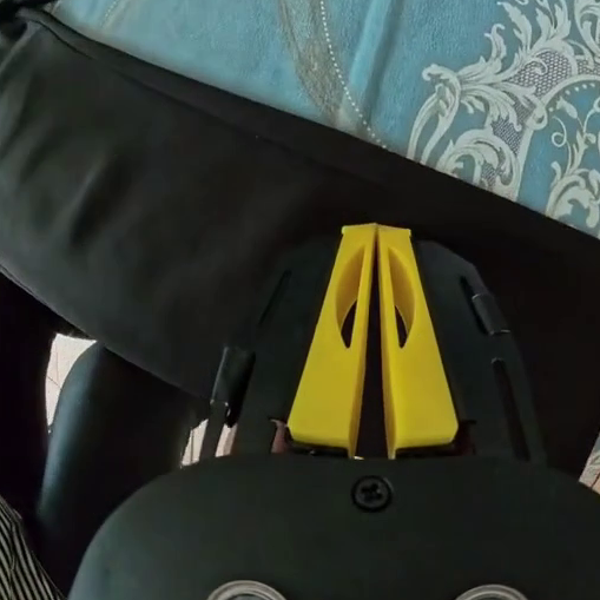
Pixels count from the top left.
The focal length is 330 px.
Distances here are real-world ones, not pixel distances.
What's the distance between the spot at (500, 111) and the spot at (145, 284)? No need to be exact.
25 centimetres
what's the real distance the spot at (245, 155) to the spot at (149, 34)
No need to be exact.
14 centimetres
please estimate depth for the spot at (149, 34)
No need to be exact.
19 centimetres
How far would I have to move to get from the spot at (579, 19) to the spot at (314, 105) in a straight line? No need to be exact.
19 centimetres
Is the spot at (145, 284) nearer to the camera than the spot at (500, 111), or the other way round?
the spot at (500, 111)
